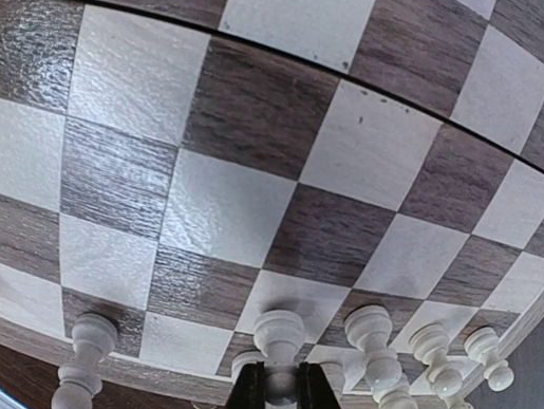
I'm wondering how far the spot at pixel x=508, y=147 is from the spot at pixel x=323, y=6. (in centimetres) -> As the crow flies, the spot at pixel x=323, y=6 to the spot at pixel x=508, y=147 is 6.7 centimetres.
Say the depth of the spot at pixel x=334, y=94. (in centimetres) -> The spot at pixel x=334, y=94 sits 8.0 centimetres from the camera.
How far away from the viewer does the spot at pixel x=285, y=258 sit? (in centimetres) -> The range from the camera to the spot at pixel x=285, y=258 is 10.3 centimetres.
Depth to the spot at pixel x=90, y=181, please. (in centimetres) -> The camera is separated from the spot at pixel x=90, y=181 by 8.7 centimetres.
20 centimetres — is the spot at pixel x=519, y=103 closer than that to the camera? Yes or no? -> yes
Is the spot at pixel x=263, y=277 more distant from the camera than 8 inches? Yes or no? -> no
